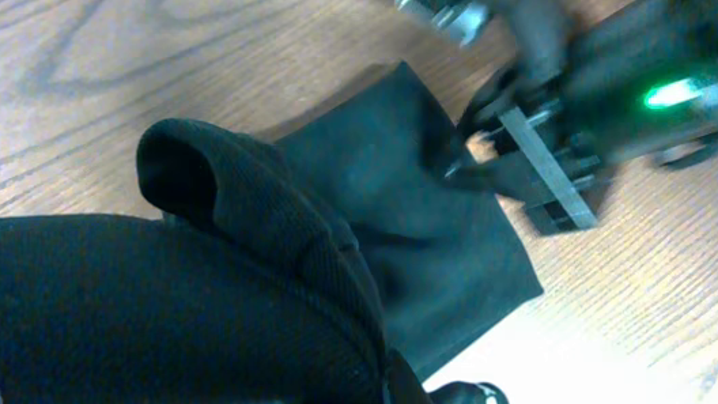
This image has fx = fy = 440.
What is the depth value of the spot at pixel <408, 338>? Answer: 28.4 cm
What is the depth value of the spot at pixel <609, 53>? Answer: 15.8 cm
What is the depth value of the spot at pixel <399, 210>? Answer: 30.2 cm
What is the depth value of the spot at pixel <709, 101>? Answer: 14.1 cm
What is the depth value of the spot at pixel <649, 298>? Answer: 30.7 cm
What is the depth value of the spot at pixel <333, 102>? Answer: 31.4 cm
